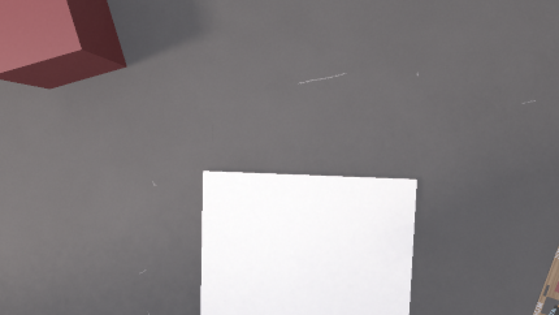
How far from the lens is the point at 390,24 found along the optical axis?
0.677 ft

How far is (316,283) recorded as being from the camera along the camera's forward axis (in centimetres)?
21.2

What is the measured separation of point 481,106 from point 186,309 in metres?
0.180

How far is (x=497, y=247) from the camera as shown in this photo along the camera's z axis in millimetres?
205

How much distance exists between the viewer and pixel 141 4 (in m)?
0.218

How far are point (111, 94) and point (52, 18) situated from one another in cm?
4.8

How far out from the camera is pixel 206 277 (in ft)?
0.711

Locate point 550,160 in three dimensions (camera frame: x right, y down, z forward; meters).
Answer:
(0.134, 0.002, 0.201)

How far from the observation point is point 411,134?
207mm

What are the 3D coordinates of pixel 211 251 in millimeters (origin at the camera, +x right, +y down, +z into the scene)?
(-34, 47, 216)

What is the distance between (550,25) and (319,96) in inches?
4.59

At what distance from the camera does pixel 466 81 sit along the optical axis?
204mm

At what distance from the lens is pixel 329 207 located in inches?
8.25

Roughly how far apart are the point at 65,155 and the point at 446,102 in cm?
19.1
